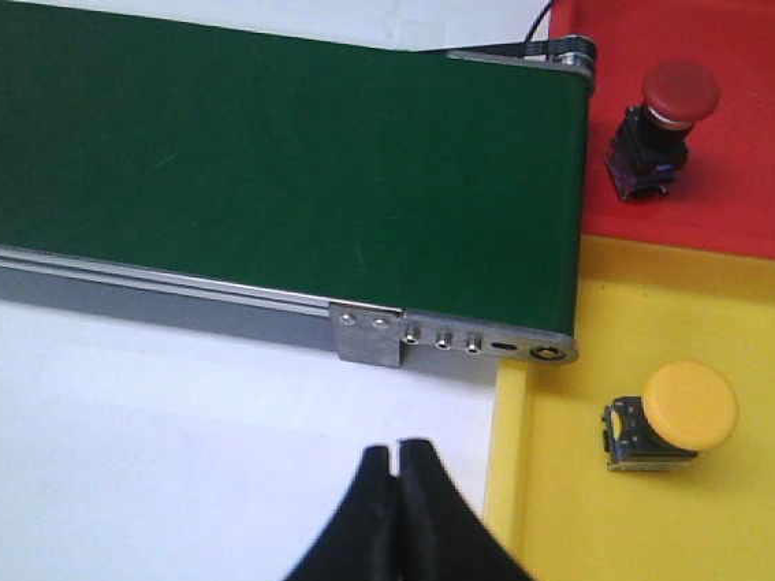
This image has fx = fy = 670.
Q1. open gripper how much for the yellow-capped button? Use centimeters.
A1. around 3.7cm

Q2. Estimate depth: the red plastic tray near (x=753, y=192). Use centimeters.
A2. around 40.7cm

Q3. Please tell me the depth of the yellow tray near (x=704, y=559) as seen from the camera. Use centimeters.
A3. around 32.3cm

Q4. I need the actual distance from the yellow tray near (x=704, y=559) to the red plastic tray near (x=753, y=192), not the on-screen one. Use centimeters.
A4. around 21.8cm

